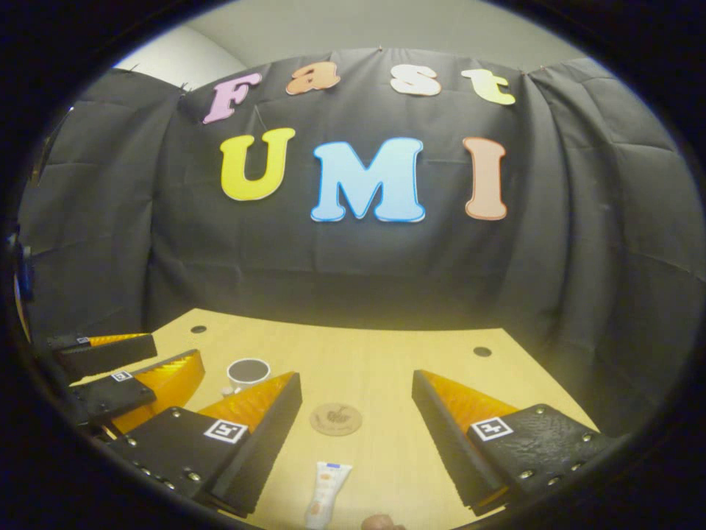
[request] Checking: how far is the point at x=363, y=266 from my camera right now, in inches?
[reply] 30.4
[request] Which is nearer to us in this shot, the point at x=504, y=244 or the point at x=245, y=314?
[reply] point at x=504, y=244
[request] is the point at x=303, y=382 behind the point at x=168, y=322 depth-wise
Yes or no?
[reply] no
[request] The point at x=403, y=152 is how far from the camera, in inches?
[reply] 27.0
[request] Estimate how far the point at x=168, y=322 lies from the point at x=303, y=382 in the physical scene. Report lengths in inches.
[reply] 39.0
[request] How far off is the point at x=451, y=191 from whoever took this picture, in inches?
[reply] 26.6
